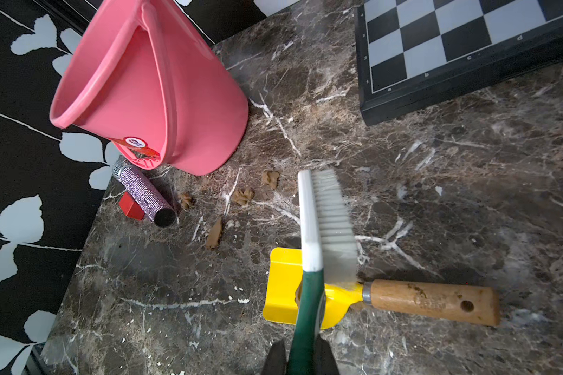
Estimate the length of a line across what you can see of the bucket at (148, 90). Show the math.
Actual span ~ 20.3 cm
Opposite edges: (126, 158), (192, 25)
Span in pixels = sqrt((192 - 126)**2 + (158 - 25)**2) = 148 px
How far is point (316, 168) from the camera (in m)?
0.284
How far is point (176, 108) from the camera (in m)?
0.260
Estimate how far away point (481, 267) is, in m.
0.179
